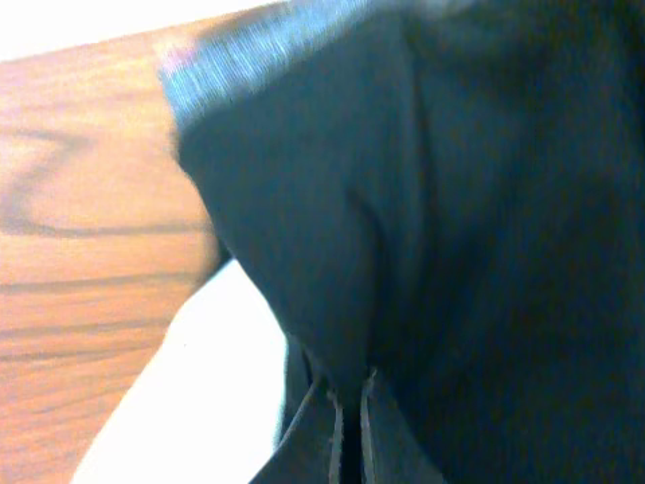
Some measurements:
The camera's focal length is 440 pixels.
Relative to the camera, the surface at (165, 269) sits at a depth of 17.5 centimeters.
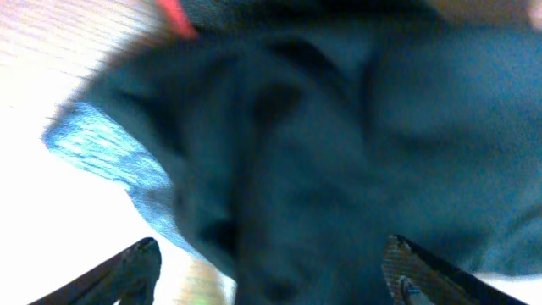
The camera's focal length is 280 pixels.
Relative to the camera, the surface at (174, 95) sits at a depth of 12.0 centimeters.
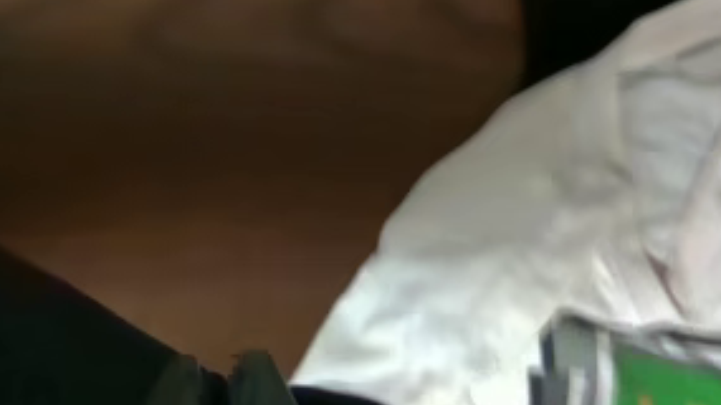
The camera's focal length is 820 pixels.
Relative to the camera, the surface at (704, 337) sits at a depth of 39.9 centimeters.
